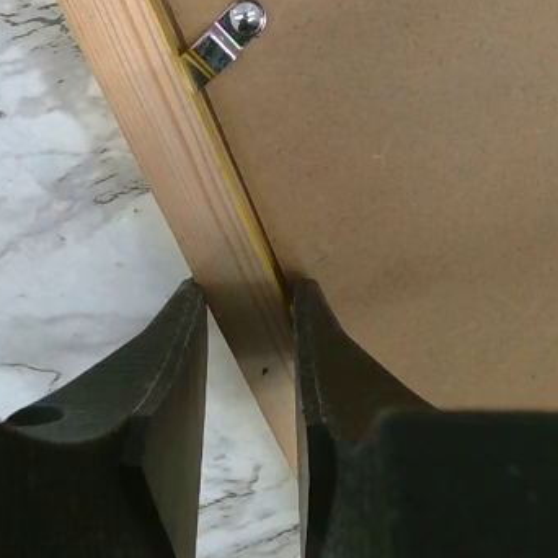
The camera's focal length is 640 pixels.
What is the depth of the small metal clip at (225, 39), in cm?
12.4
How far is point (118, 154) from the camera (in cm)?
14.3
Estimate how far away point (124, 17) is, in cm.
11.8
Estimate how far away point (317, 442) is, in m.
0.033
